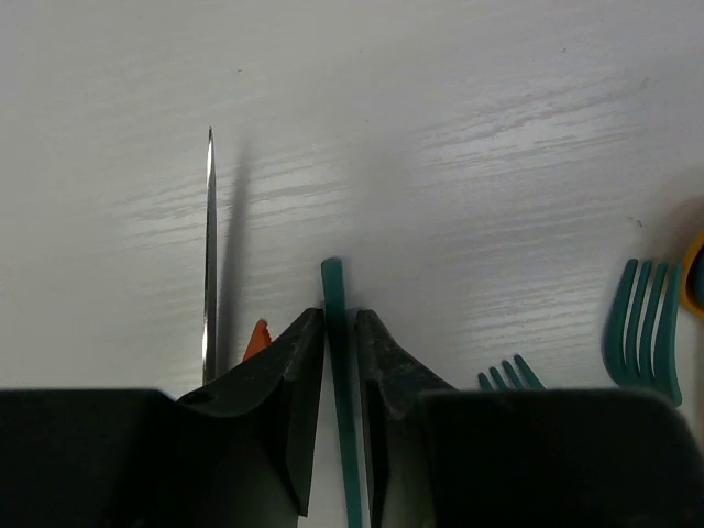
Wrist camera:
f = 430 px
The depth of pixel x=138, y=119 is 13.9 cm.
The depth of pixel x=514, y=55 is 12.9 cm.
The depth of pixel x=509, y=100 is 13.2 cm.
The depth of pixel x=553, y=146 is 13.4 cm.
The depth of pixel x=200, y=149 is 13.9 cm.
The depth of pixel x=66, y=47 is 13.5 cm.
